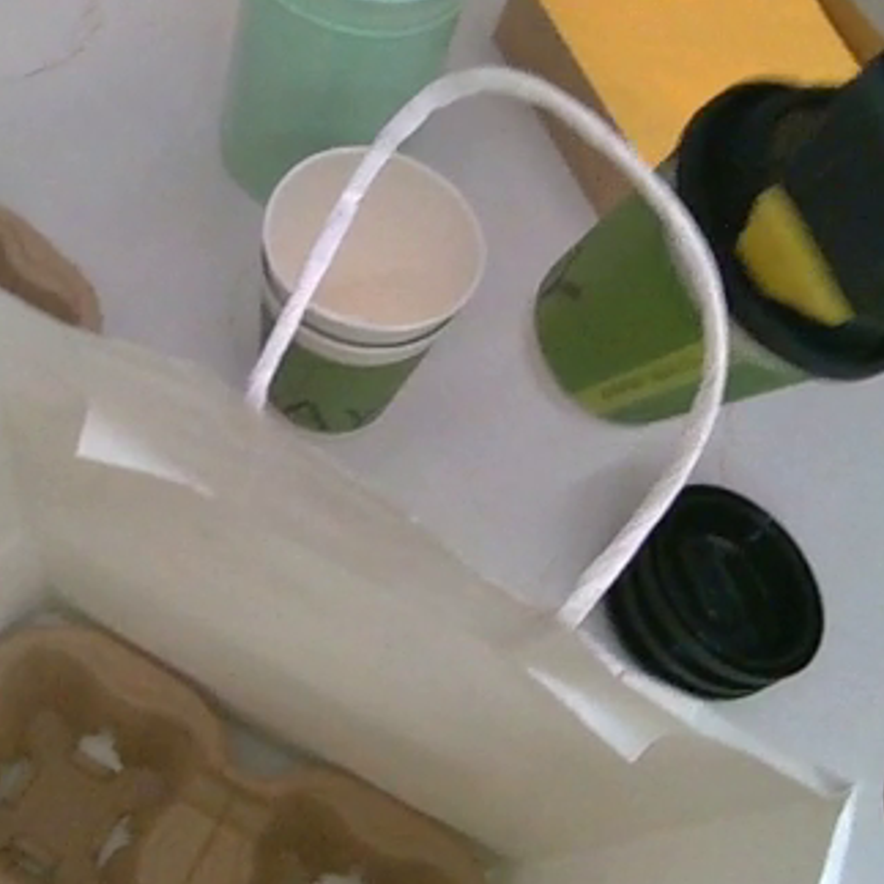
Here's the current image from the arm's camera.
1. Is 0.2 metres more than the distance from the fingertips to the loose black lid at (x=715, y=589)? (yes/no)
No.
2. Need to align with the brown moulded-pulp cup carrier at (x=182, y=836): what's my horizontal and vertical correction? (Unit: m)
Approximately 0.056 metres to the left and 0.244 metres down.
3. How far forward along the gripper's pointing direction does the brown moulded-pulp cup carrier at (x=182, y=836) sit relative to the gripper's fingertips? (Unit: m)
That'd be 0.198 metres.
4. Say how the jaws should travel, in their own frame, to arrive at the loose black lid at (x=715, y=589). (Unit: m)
Using the gripper's own axes, the move from the fingertips to the loose black lid at (x=715, y=589) is 0.169 metres to the right, 0.233 metres down and 0.323 metres forward.
